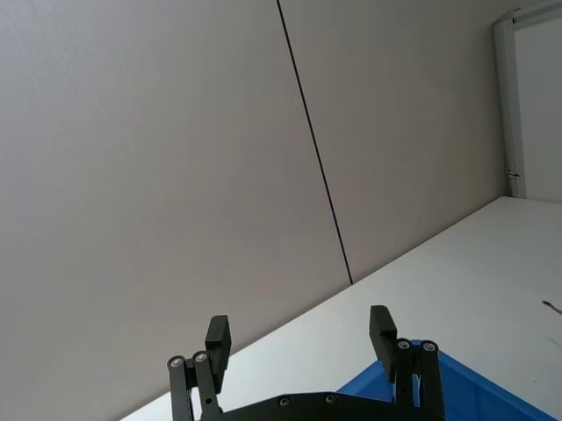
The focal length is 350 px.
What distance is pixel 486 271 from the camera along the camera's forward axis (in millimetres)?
537

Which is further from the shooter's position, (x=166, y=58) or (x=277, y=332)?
(x=277, y=332)

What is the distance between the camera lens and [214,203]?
48.8 cm

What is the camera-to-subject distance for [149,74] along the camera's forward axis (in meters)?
0.43

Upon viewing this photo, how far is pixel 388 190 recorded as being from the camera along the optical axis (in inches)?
24.72

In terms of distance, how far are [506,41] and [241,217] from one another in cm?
60.4

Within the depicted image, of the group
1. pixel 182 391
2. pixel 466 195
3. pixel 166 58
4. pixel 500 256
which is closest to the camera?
pixel 182 391

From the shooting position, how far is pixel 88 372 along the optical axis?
0.44 m

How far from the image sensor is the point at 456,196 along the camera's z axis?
710 millimetres

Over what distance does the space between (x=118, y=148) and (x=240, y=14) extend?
242mm

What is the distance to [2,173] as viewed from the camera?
14.81 inches

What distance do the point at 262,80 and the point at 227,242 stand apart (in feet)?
0.78

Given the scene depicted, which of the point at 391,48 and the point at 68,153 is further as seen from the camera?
the point at 391,48

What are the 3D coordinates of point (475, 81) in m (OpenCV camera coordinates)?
(0.385, -0.249, 0.685)

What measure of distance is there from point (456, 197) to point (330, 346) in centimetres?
42.6

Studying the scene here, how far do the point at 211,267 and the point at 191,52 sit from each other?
294 mm

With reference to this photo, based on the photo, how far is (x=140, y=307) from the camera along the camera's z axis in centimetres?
46.3

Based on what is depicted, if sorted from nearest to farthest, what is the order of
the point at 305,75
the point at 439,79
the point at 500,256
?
the point at 305,75, the point at 500,256, the point at 439,79

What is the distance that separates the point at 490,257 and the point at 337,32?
0.44 m

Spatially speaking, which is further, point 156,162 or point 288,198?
point 288,198

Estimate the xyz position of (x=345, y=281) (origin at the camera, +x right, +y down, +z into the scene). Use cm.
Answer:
(11.1, 13.6, 61.4)

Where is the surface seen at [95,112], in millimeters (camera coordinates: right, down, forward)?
(-222, -110, 408)

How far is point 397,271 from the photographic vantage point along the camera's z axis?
614 millimetres
